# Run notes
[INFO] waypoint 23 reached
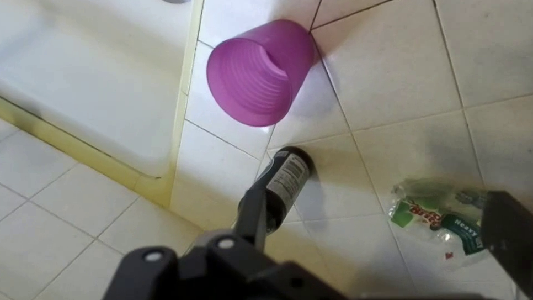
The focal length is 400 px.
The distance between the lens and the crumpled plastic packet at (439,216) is 15 inches.
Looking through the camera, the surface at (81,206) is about 23 inches away.
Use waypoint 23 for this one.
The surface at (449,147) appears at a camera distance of 14 inches.
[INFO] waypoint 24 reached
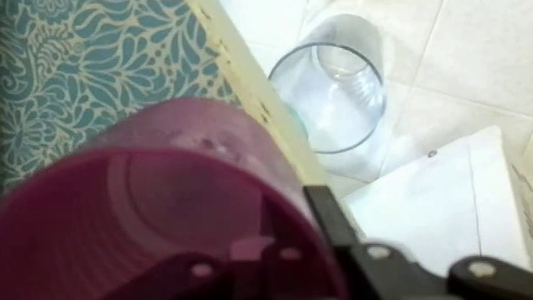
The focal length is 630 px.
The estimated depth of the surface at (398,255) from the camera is 5 inches.
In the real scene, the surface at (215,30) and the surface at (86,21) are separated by 2 inches, point to point.
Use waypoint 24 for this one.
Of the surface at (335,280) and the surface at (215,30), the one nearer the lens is the surface at (335,280).
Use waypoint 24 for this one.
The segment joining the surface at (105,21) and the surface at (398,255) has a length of 6 inches.
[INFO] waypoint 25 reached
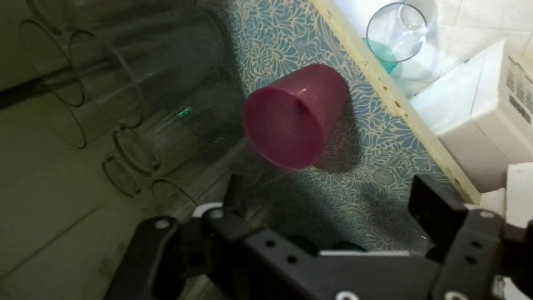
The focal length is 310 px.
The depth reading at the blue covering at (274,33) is 12 inches.
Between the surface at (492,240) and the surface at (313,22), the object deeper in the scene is the surface at (313,22).
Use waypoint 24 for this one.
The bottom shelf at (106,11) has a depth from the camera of 9 inches.
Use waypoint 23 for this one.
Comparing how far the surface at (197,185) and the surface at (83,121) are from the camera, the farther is the surface at (83,121).
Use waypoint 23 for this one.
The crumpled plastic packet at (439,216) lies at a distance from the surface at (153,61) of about 20 inches.
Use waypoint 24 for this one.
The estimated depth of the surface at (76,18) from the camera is 9 inches.
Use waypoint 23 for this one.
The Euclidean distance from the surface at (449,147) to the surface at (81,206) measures 19 inches.
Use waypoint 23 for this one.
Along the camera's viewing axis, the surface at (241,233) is 5 inches out.
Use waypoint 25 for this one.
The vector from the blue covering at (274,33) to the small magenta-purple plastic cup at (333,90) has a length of 4 inches.
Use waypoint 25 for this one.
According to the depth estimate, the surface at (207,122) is 14 inches from the camera.
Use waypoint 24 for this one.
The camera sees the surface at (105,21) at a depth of 9 inches.
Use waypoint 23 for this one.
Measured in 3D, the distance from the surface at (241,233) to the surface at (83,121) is 24 inches.
